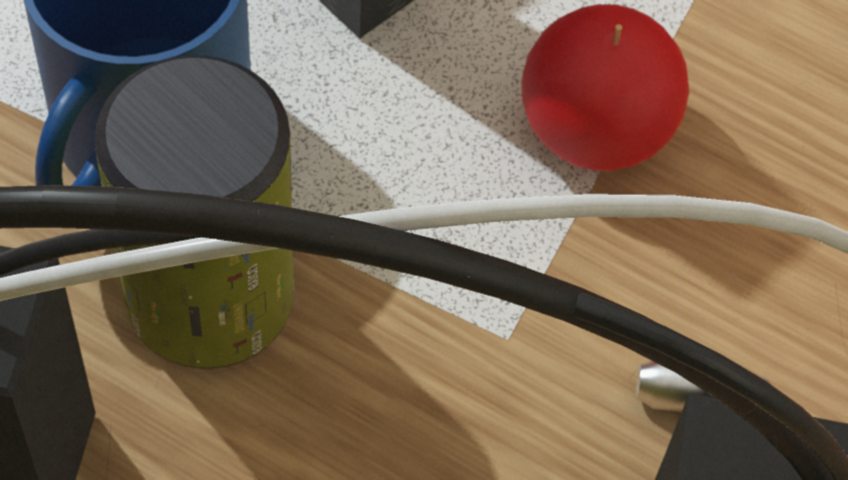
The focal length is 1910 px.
Query: Give me the range from the camera to the point at (x=639, y=45). (in millimeters) Answer in a sentence.
Result: The picture puts the point at (x=639, y=45) at a depth of 747 mm.
Query: does the point at (x=87, y=335) sit closer to the lens than the can seen at (x=212, y=153) does
Result: no
Query: Is the point at (x=751, y=468) nearer the camera than the point at (x=401, y=73), or is it the reverse? Answer in a sentence.
Result: Of the point at (x=751, y=468) and the point at (x=401, y=73), the one in front from the camera's view is the point at (x=751, y=468).
Query: From the camera's point of view, is the point at (x=372, y=111) more than 550 mm away?
Result: yes
Query: camera to the point at (x=778, y=131) distance pls
(in millimeters) Tell me briefly.
Result: The camera depth at the point at (x=778, y=131) is 805 mm.
Query: Quick check: how far is the can seen at (x=212, y=153) from the point at (x=751, y=468)? (in millimeters) Reply in plain English.
Result: Straight-line distance, the can seen at (x=212, y=153) to the point at (x=751, y=468): 206 mm.
